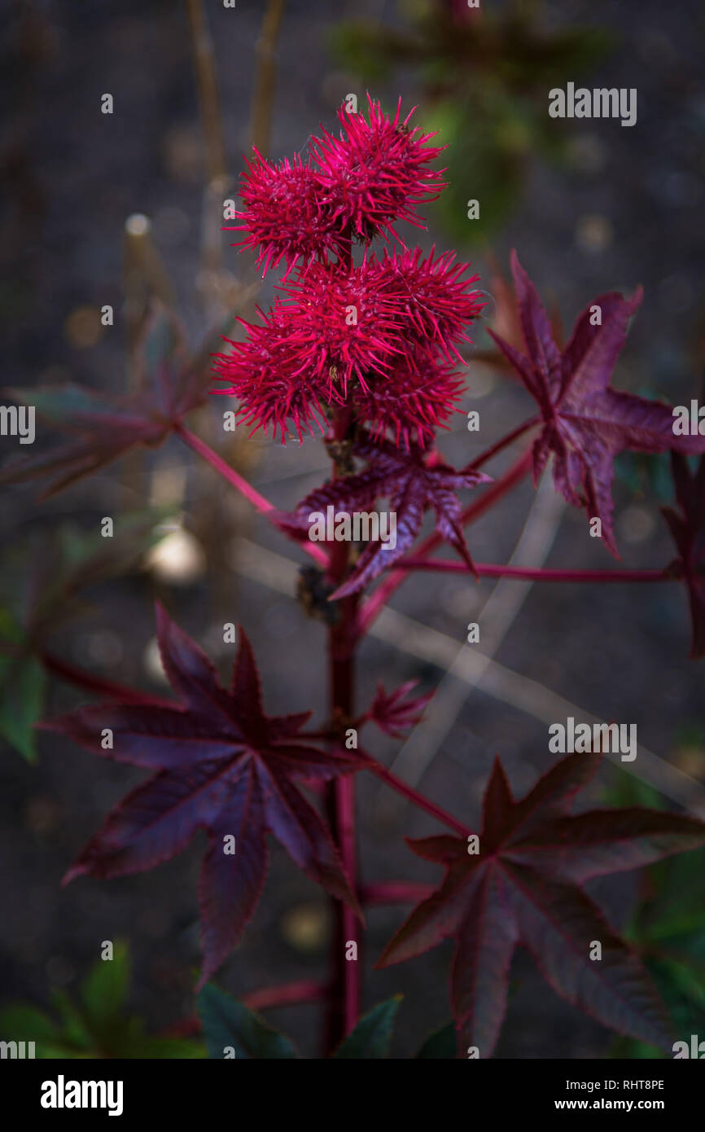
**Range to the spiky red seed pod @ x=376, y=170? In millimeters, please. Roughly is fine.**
about 314 mm

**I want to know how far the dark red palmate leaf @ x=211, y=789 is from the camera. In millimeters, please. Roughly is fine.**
about 384 mm

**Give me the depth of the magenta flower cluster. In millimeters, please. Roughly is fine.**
about 313 mm

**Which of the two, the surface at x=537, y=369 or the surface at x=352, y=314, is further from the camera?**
the surface at x=537, y=369

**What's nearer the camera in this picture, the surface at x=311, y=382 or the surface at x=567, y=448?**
the surface at x=311, y=382

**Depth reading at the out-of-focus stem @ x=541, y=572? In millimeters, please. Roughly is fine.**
about 406 mm

